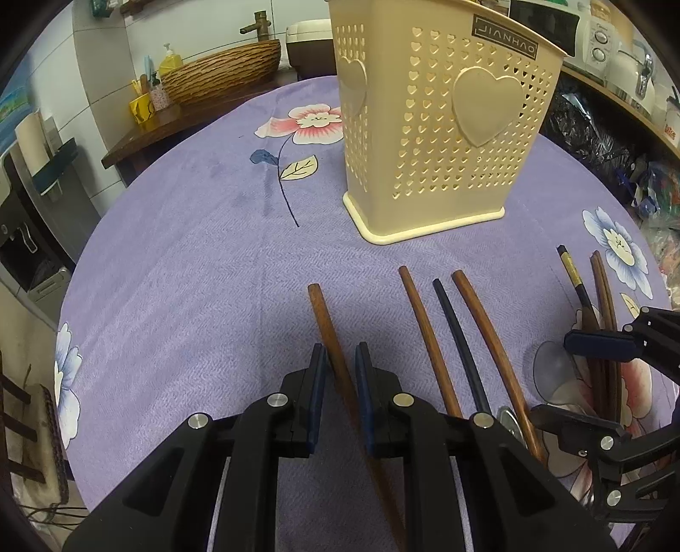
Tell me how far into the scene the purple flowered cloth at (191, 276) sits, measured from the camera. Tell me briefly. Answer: 0.158 m, roughly.
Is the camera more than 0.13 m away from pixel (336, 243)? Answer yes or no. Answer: Yes.
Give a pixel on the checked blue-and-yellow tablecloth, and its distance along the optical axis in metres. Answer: This photo doesn't show any checked blue-and-yellow tablecloth.
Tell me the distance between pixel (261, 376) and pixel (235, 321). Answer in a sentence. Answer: It's about 0.037 m.
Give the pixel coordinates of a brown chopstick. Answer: (323, 314)
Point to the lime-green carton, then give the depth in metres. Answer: I can't find the lime-green carton in this picture.
